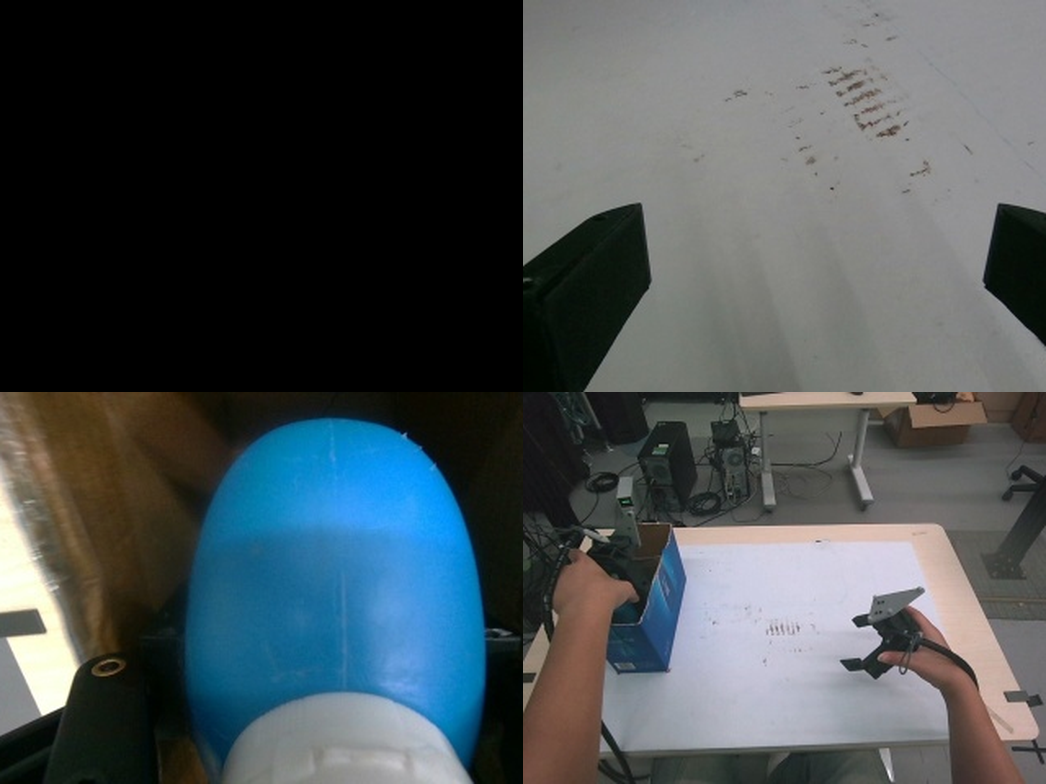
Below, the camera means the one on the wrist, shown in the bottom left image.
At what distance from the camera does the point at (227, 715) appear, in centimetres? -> 6.8 centimetres.
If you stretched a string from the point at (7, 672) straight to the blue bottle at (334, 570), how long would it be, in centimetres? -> 137.4 centimetres.
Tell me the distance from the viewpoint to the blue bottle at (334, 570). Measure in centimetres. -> 6.3 centimetres.
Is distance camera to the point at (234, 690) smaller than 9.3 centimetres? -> Yes.
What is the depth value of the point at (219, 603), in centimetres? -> 6.9 centimetres.
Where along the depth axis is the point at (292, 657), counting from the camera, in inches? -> 2.5 inches.
